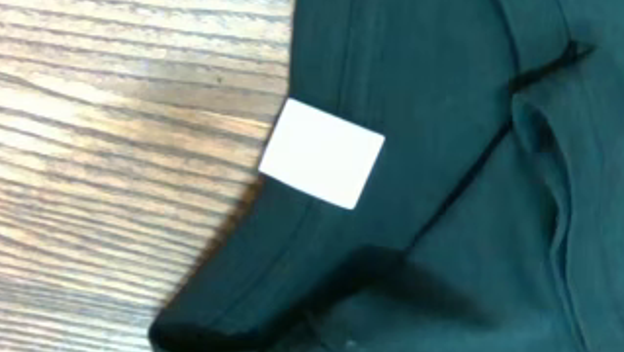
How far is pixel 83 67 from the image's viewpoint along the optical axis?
0.222 meters

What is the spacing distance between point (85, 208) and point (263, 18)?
89 millimetres

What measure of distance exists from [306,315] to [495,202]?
80mm

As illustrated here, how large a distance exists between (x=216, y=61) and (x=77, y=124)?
5.1 cm

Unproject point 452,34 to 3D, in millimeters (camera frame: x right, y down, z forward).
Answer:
(47, -47, 211)

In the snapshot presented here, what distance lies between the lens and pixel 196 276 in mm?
233

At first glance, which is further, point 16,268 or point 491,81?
point 16,268

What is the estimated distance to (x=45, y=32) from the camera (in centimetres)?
22.0

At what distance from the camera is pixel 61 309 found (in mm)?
242

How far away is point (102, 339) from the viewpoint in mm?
243

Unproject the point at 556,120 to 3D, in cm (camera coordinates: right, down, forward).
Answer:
(8.4, -1.9, 21.0)

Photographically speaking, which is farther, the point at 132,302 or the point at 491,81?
the point at 132,302

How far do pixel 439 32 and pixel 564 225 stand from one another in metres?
0.081

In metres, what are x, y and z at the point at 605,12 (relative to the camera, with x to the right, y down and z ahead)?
(0.099, -0.055, 0.205)

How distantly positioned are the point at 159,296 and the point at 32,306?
0.045 meters

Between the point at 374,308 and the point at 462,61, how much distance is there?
91mm

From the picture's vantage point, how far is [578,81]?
8.21 inches

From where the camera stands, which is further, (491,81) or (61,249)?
(61,249)

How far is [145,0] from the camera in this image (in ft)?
0.709

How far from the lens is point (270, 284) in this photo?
231 mm

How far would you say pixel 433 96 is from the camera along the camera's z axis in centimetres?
21.6
